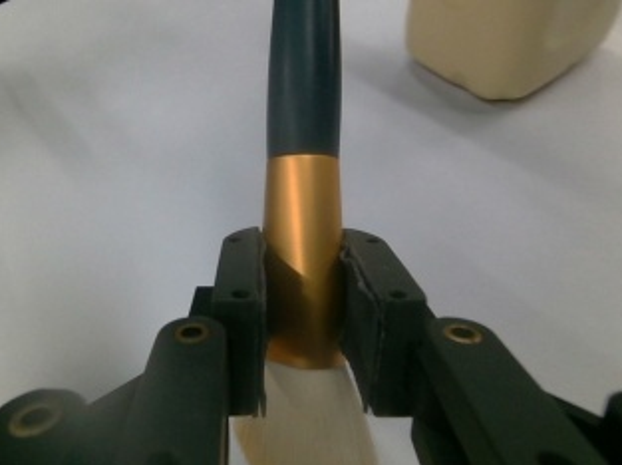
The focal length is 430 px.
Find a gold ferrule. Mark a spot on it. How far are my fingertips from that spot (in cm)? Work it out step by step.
Where the fingertips would meet: pixel (295, 262), depth ≈ 11.2 cm
Gold ferrule: pixel (301, 225), depth ≈ 8.0 cm
Forward = object depth - fingertip depth = 8.0 - 11.2 = -3.2 cm
Right of the fingertips ≈ -0.2 cm
Down from the fingertips ≈ -0.9 cm
Distance = sqrt(forward^2 + right^2 + down^2) = sqrt((-3.2)^2 + (-0.2)^2 + (-0.9)^2) = 3.3 cm
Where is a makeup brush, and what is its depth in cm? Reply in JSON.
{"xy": [307, 440], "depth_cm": 7.7}
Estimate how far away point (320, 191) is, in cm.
8.0
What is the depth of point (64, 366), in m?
0.195
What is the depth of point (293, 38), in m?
0.081
